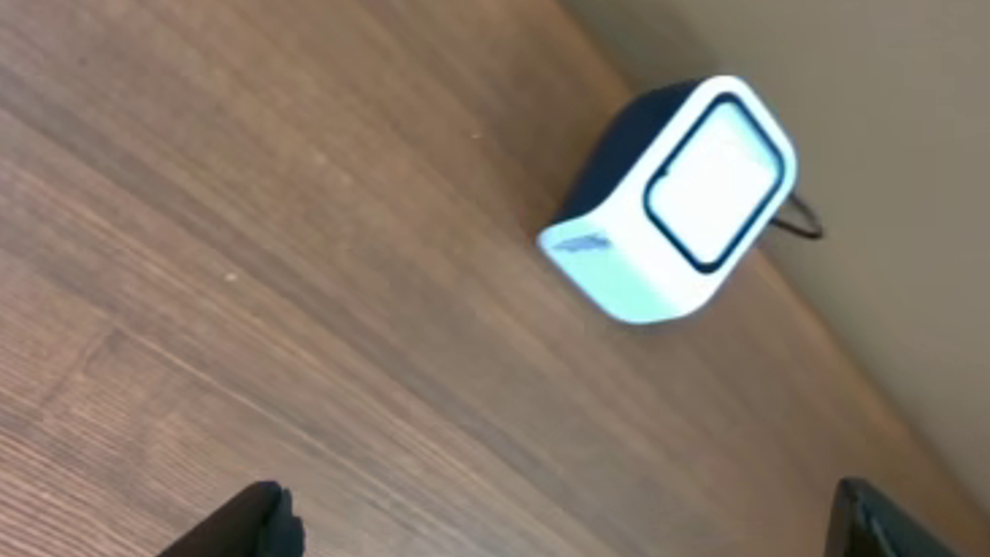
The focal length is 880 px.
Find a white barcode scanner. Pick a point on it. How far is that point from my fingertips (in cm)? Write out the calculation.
Where the fingertips would meet: pixel (555, 529), depth ≈ 9.5 cm
White barcode scanner: pixel (685, 179), depth ≈ 45.9 cm
Ahead = object depth - fingertip depth = 45.9 - 9.5 = 36.4 cm
Right of the fingertips ≈ 6.4 cm
Down from the fingertips ≈ -5.4 cm
Straight-line distance = √(ahead² + right² + down²) = √(36.4² + 6.4² + (-5.4)²) = 37.4 cm
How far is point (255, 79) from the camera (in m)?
0.389
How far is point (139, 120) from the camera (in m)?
0.355
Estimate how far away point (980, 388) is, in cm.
65.3
